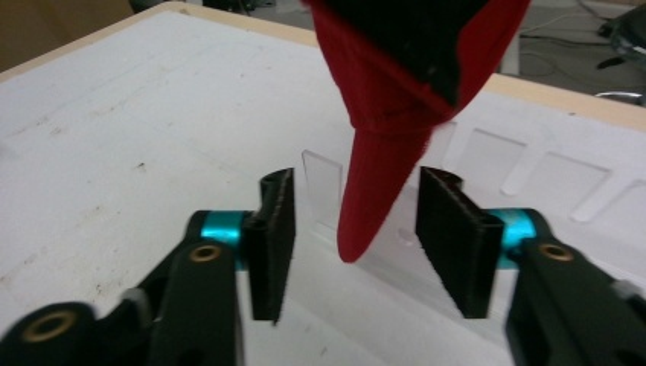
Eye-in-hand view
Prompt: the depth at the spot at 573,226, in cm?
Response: approximately 21.5 cm

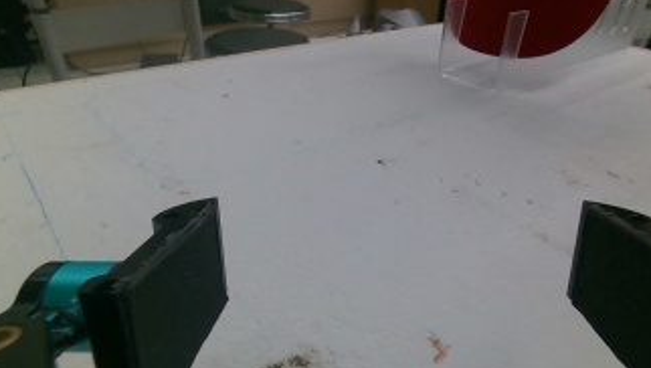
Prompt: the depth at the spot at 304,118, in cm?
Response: approximately 32.9 cm

